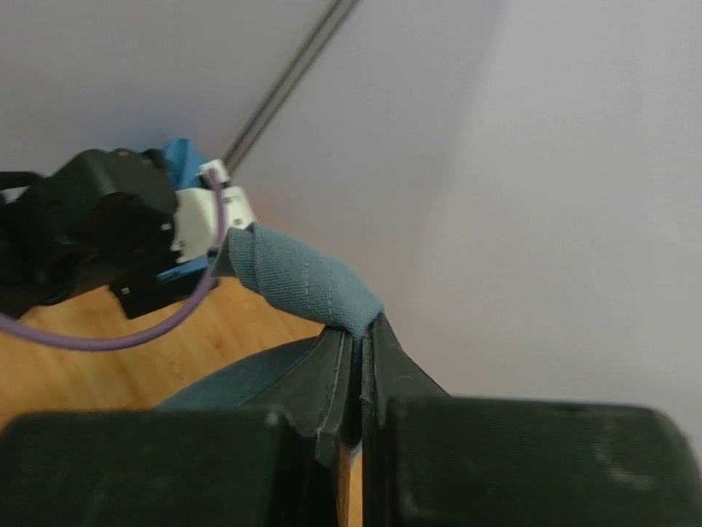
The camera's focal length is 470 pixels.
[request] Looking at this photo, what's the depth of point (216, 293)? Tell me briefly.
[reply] Estimated at 32.3 inches.
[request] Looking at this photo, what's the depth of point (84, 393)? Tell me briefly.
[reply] Estimated at 23.5 inches.
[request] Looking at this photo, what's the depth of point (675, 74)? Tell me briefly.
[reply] Estimated at 21.2 inches.
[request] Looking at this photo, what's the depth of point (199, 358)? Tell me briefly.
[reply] Estimated at 28.6 inches.
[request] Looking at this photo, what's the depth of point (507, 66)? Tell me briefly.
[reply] Estimated at 24.9 inches.
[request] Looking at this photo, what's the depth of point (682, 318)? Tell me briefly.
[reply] Estimated at 23.2 inches.
